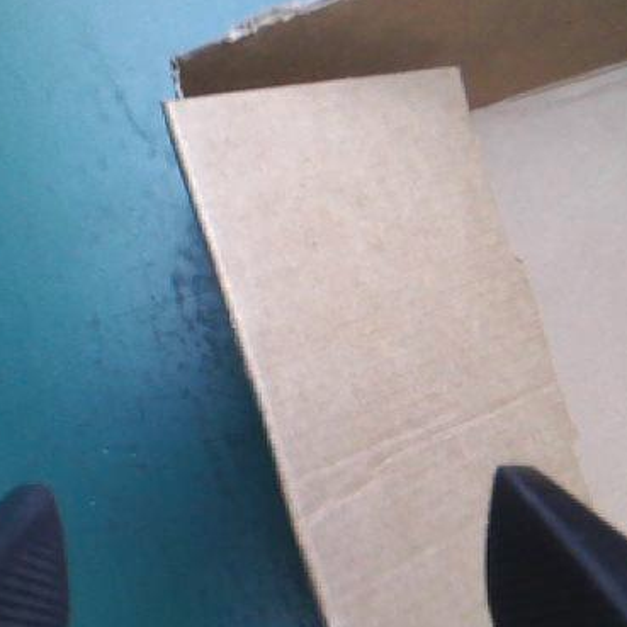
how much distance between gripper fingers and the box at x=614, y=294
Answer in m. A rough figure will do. 0.23m
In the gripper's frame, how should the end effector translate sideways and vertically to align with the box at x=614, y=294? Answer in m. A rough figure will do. right 0.13m; down 0.03m
